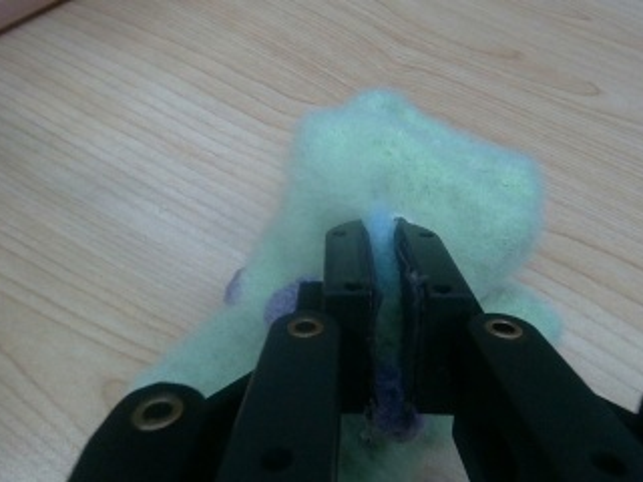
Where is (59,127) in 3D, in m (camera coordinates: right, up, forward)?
(-0.098, 0.043, 0.165)

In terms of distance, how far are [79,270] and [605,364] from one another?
6.64 inches

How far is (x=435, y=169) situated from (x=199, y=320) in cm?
8.1

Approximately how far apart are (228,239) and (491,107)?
0.436ft

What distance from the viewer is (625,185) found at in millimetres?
178

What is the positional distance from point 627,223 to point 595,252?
2.3cm

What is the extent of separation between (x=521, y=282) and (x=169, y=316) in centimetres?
11.6

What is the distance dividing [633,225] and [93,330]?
195mm

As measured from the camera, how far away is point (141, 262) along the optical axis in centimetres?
14.0

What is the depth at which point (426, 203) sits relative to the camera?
92mm

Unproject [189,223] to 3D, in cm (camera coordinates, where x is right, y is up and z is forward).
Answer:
(-4.4, 0.6, 14.9)

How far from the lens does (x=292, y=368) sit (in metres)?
0.061

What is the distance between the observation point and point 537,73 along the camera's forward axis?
21.1 cm

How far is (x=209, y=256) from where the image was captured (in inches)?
5.63

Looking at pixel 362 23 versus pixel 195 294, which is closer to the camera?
pixel 195 294

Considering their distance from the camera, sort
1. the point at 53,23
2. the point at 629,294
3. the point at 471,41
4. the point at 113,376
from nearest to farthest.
1. the point at 113,376
2. the point at 629,294
3. the point at 53,23
4. the point at 471,41

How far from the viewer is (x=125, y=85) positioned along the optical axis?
18.0cm

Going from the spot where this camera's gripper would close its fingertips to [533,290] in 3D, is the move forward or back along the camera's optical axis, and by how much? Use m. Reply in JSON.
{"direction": "forward", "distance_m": 0.035}

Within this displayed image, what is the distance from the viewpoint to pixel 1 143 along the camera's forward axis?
15.9 cm

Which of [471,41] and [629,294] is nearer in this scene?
[629,294]

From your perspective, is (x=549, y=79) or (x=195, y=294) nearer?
(x=195, y=294)

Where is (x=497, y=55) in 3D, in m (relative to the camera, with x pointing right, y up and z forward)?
(0.089, 0.094, 0.216)

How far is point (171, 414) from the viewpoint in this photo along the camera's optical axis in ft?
0.196

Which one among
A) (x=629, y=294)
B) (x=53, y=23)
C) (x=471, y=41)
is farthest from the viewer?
(x=471, y=41)

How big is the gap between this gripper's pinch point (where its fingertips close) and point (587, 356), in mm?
82

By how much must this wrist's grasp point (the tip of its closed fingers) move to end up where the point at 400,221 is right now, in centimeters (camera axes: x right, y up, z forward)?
(0.4, 1.2, -2.2)

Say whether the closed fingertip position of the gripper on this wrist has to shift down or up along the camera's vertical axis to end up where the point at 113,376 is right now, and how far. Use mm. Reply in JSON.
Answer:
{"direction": "down", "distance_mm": 29}
